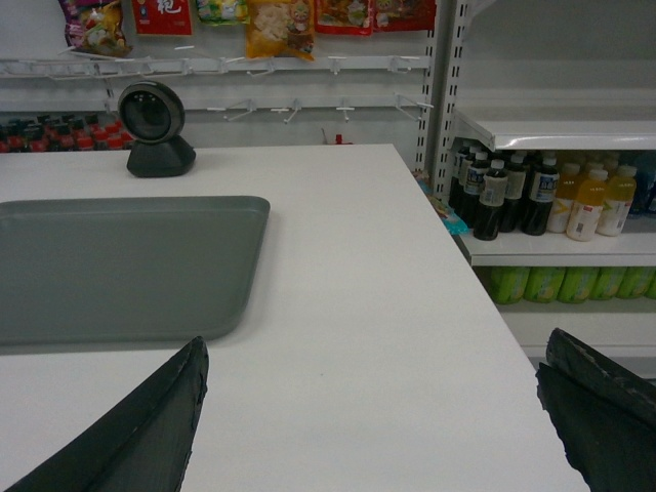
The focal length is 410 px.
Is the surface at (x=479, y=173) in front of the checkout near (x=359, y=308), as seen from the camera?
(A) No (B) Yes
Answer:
A
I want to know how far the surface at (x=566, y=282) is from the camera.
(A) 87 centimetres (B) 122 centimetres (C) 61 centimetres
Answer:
B
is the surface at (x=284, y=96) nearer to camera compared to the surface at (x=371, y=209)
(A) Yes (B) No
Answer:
B
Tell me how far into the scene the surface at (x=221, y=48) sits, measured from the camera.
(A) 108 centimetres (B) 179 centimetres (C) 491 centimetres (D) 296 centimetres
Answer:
A
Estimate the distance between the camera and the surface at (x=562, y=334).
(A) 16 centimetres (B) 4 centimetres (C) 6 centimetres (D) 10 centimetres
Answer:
D
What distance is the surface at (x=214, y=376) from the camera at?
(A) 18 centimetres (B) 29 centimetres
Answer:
B
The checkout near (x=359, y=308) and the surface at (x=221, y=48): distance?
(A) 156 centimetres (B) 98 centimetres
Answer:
B
